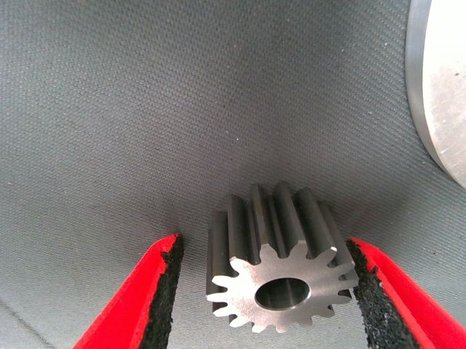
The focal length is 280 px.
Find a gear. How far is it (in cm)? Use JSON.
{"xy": [280, 265], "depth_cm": 7.1}
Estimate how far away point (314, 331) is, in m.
0.142
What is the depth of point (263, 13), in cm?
6.1
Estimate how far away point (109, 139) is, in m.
0.075
